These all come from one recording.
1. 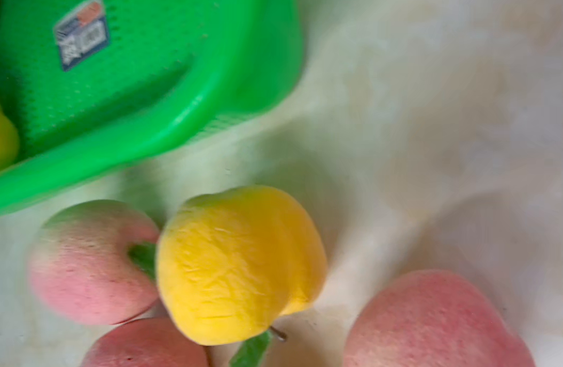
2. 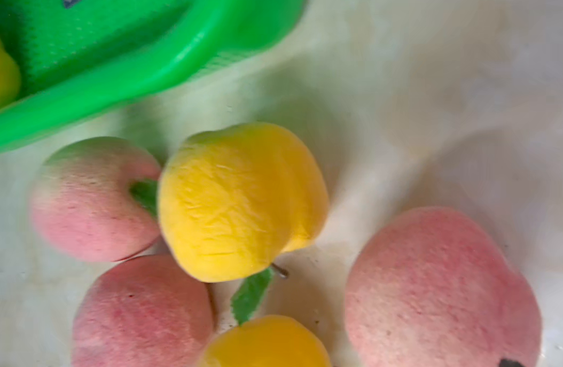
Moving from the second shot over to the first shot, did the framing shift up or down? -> up
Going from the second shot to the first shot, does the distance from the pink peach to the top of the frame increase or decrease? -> increase
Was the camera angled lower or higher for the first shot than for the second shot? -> higher
